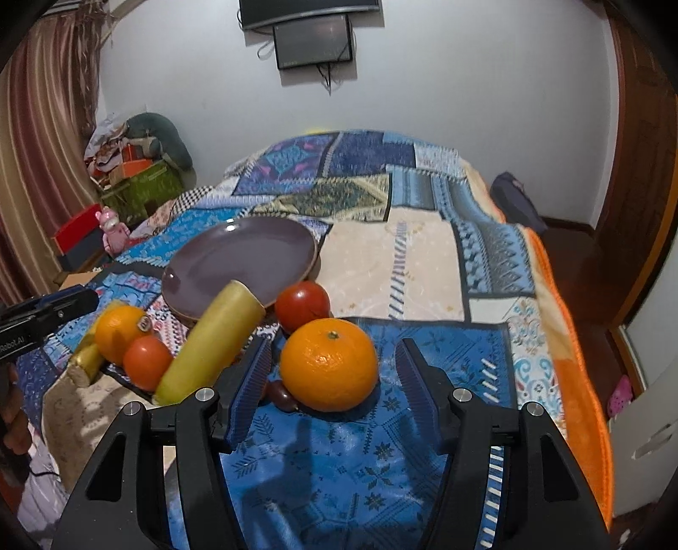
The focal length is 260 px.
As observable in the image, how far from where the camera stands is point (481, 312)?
213 millimetres

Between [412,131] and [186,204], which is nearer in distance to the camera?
[186,204]

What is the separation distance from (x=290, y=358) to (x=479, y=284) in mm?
190

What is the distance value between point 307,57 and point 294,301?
4.454 feet

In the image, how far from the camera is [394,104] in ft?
3.716

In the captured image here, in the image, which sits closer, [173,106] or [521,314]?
[521,314]

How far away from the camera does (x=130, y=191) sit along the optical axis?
1.122 metres

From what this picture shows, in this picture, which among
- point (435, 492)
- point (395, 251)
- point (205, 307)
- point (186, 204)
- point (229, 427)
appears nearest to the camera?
point (229, 427)

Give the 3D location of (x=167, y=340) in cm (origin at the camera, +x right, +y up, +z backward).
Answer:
(-16.0, -5.8, -21.6)

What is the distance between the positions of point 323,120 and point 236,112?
529 mm

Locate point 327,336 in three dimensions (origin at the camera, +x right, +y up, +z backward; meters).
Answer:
(-0.003, -0.035, -0.167)

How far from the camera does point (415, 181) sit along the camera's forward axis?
0.489 m

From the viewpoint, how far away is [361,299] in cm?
24.8

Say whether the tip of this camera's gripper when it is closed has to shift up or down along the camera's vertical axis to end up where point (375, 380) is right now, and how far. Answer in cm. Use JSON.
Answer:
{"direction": "down", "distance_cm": 2.8}

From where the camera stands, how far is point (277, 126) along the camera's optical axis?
129.4 cm

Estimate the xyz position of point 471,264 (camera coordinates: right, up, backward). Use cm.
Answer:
(14.4, 1.8, -24.3)

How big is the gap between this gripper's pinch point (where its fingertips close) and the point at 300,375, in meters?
0.039

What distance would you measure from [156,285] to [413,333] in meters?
0.310

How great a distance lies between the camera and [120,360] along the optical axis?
170mm

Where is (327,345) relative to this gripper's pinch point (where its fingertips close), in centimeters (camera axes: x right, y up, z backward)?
(-0.3, -0.4, -3.1)

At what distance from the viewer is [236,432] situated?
6.4cm

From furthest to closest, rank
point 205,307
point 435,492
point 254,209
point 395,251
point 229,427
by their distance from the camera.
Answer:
point 254,209, point 395,251, point 205,307, point 435,492, point 229,427

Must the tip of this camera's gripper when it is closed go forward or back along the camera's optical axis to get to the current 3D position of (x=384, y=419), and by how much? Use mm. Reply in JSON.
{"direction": "forward", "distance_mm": 31}

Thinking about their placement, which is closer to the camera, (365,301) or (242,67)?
(365,301)

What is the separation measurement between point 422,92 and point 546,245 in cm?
119.3

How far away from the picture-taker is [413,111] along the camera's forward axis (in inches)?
44.97

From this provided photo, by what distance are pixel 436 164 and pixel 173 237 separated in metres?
0.568
